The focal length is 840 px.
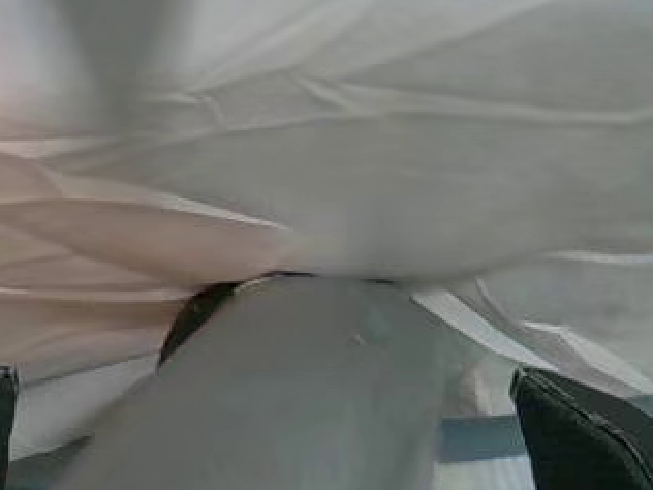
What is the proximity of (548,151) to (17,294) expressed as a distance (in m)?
0.153

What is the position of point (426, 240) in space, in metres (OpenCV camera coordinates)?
(0.027, -0.001, 0.244)

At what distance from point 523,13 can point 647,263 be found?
118 millimetres

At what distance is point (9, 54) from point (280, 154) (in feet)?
0.218

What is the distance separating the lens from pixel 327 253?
0.799ft

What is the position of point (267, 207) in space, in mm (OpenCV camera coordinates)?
(-16, -10, 220)

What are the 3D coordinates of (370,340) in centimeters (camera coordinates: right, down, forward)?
(1.1, 2.6, 22.8)

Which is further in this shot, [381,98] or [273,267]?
[273,267]

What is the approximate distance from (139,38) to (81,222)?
0.063 m

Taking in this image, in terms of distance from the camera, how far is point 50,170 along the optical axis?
0.195 metres

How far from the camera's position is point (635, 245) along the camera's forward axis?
256 millimetres

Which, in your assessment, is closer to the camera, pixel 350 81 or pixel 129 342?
pixel 350 81

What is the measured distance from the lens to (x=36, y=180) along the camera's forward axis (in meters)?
0.197

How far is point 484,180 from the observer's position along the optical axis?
0.727 ft

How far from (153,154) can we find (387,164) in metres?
0.058

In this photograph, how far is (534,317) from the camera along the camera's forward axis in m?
0.291

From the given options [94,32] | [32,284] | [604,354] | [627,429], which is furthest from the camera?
[604,354]

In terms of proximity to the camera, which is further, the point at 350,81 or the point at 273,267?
the point at 273,267

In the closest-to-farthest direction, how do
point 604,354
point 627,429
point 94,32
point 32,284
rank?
1. point 627,429
2. point 94,32
3. point 32,284
4. point 604,354

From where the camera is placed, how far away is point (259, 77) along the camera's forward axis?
0.180 metres

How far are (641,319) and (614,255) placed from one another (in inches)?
1.93

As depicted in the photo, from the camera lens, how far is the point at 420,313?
26.8 cm

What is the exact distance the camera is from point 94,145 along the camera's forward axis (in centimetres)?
19.0
